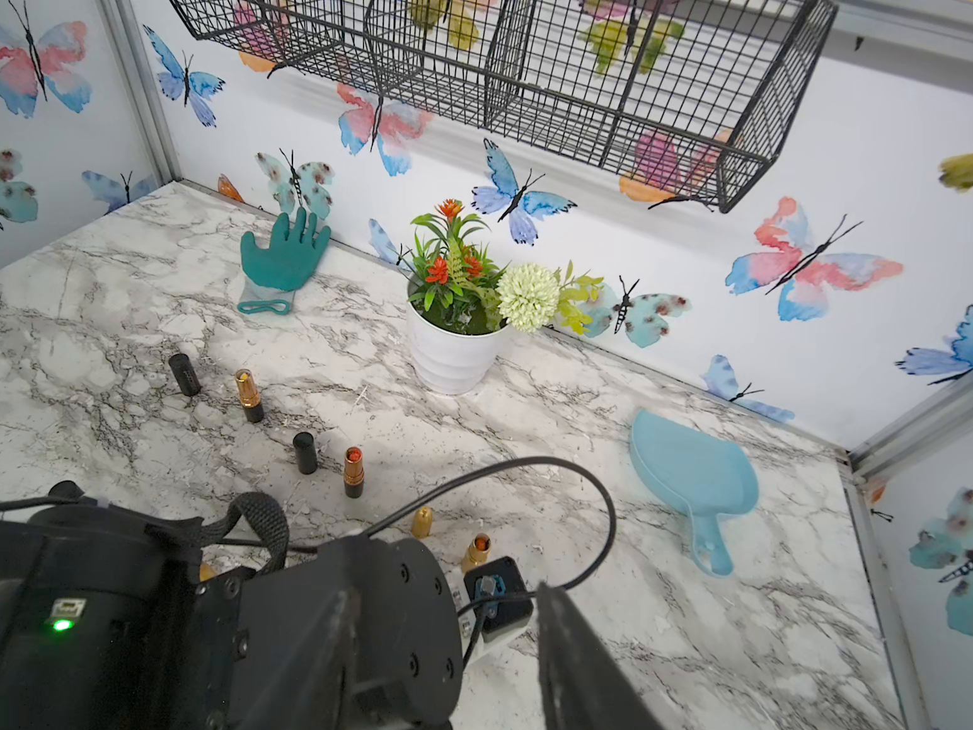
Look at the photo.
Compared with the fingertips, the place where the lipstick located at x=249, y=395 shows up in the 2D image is higher.
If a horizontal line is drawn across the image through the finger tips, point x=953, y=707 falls below it.
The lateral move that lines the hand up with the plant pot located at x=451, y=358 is 1.4 cm right.
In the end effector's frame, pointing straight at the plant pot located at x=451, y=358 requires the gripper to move down.
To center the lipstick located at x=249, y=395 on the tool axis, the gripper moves 19.5 cm left and 12.5 cm down.
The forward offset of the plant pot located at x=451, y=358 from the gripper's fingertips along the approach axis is 35.7 cm.
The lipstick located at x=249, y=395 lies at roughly 43.9 cm from the camera.
